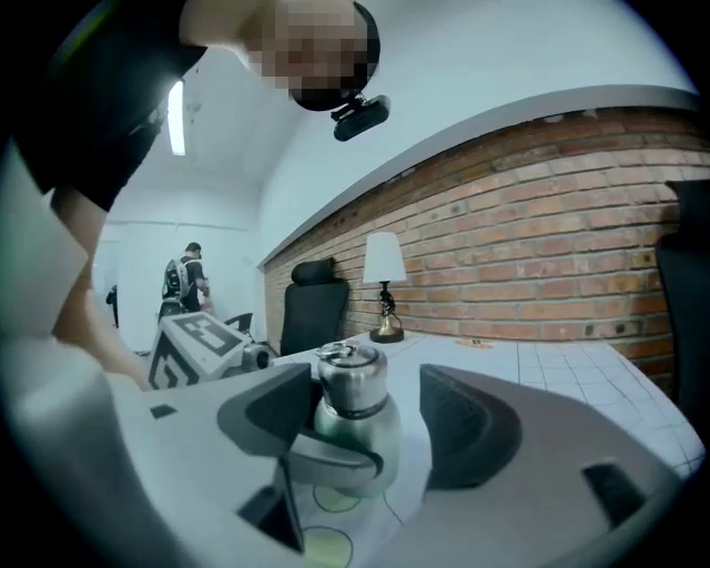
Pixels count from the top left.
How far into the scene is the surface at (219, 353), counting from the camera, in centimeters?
The surface at (219, 353) sits about 9.8 centimeters away.

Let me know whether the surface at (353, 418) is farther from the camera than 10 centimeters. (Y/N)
N.

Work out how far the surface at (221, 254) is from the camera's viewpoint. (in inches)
Roughly 93.9 inches.

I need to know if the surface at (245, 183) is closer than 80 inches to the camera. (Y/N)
N.

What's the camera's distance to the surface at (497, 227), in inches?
Its depth is about 16.5 inches.

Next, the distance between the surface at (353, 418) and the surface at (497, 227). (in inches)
Close to 23.8 inches.

